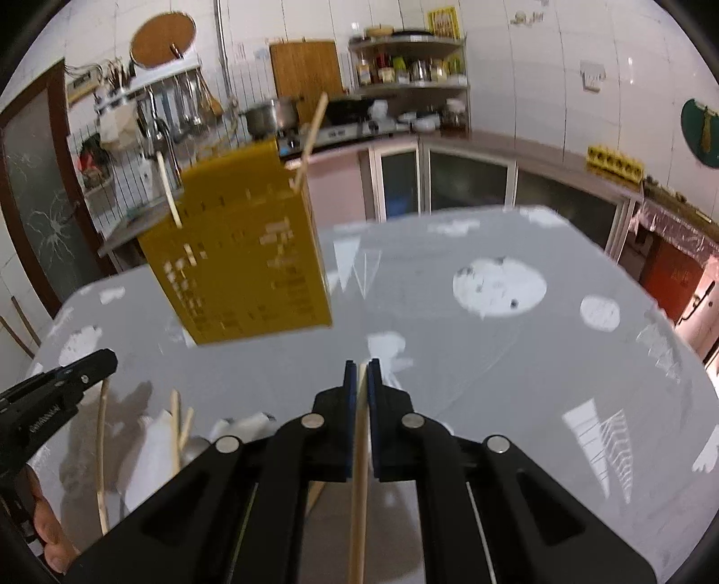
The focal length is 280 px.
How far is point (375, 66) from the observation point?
135.1cm

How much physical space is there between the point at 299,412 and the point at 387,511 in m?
0.098

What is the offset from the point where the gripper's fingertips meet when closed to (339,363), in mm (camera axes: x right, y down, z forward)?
(-19, 20, 96)

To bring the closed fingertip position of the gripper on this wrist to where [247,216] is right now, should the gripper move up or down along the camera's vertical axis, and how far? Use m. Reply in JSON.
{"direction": "up", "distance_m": 0.095}

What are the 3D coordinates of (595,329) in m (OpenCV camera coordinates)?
(0.240, 0.036, 0.205)

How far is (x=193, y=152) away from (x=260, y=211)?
4.576ft

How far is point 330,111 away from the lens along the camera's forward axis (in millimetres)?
1186

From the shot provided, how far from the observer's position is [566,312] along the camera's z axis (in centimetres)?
23.0

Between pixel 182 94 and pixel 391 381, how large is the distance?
1.592m

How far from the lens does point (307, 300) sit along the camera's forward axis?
24.4 centimetres

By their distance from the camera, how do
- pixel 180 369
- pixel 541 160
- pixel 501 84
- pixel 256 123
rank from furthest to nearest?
pixel 501 84 > pixel 256 123 > pixel 541 160 > pixel 180 369

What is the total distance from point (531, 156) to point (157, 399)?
1.267 metres

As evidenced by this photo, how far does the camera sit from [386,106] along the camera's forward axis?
1.484 metres

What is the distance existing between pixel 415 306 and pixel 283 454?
221mm

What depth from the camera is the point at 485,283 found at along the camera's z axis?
28.0cm

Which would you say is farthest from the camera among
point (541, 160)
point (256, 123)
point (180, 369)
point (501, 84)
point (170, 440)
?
point (501, 84)

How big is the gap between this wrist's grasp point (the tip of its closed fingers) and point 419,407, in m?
0.083

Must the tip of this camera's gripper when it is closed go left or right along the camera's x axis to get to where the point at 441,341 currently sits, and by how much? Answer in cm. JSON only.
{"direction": "right", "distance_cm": 6.9}

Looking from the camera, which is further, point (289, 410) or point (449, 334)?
point (449, 334)

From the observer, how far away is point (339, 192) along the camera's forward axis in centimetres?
124.2

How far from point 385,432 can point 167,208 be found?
1.070m

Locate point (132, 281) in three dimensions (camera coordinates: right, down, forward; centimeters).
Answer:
(-42.2, -2.4, 38.2)

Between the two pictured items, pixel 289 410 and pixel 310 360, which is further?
pixel 310 360

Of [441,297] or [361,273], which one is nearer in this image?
[441,297]

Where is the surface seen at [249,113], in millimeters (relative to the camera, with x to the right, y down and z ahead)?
(-505, -819, 982)

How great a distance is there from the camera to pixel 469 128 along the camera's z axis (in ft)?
4.923

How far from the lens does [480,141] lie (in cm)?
107.6
